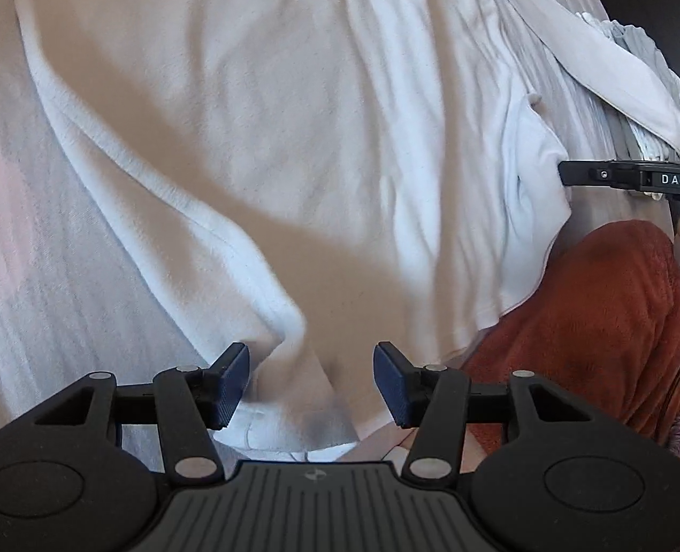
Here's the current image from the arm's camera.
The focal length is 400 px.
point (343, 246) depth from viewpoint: 8.2 inches
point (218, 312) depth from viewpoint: 6.4 inches
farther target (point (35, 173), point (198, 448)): Point (35, 173)
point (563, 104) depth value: 15.3 inches
